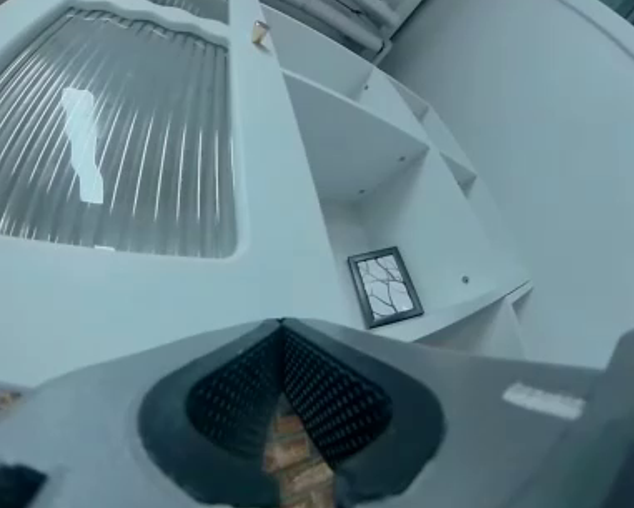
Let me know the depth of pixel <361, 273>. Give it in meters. About 0.532 meters
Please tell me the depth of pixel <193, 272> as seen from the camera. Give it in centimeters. About 11.4 centimeters
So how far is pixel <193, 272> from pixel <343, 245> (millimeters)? About 467 millimeters
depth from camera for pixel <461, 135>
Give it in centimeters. About 100.4 centimeters
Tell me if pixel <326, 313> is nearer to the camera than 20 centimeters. Yes
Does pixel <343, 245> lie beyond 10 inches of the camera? Yes
